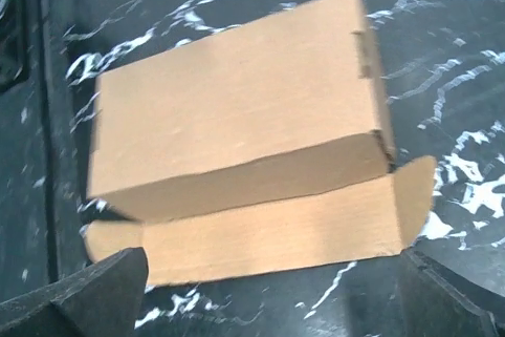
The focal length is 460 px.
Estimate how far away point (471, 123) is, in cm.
26.1
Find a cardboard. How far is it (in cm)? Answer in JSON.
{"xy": [243, 119], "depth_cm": 25.5}
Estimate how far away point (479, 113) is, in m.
0.261
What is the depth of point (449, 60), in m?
0.277
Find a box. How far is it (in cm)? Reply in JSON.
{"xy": [243, 155], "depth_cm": 24.8}
